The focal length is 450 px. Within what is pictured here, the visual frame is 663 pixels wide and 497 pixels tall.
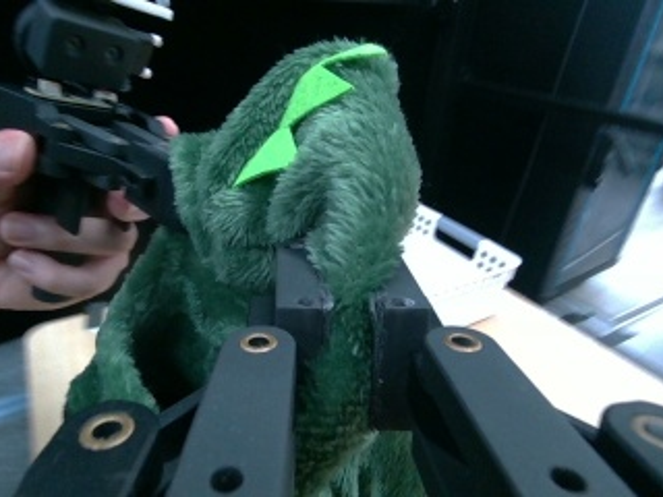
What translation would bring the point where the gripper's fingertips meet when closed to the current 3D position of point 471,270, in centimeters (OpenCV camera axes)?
(18.6, 2.3, 50.6)

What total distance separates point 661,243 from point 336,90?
2.82 metres

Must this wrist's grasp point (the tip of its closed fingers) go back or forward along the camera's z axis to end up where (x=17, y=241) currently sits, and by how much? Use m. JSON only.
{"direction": "forward", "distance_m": 0.083}

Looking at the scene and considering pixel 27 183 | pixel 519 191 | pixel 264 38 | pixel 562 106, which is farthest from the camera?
pixel 519 191

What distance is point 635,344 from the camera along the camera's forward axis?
1625 mm

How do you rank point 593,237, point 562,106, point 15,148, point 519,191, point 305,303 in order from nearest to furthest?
point 305,303, point 15,148, point 562,106, point 519,191, point 593,237

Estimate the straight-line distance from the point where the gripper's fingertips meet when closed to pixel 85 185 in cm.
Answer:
12.8

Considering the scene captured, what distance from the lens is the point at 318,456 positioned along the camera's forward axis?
84mm

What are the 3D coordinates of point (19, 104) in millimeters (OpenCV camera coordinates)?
(-128, -59, 174)

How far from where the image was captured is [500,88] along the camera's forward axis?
57.28 inches

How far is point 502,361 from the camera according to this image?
68 mm

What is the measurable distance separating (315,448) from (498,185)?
1.61 m

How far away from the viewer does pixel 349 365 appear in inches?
3.25

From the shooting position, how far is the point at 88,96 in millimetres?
199

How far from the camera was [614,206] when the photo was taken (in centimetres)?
176.9

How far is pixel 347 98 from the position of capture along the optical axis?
0.10m

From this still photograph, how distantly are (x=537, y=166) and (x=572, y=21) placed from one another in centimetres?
41.4

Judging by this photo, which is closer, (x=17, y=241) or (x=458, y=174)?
(x=17, y=241)

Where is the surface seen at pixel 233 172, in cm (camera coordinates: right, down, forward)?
(-2.4, -1.8, 10.8)

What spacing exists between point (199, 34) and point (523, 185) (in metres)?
1.12

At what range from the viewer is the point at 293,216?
3.81 inches

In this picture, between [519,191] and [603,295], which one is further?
[603,295]

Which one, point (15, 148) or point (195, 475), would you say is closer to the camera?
point (195, 475)

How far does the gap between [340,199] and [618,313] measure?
202.4 centimetres

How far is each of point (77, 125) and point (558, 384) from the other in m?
0.51

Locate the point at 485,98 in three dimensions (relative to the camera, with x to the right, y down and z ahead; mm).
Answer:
(496, -486, 1492)

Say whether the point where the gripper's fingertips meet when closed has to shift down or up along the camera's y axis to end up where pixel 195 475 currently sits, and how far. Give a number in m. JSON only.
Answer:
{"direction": "down", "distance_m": 0.017}
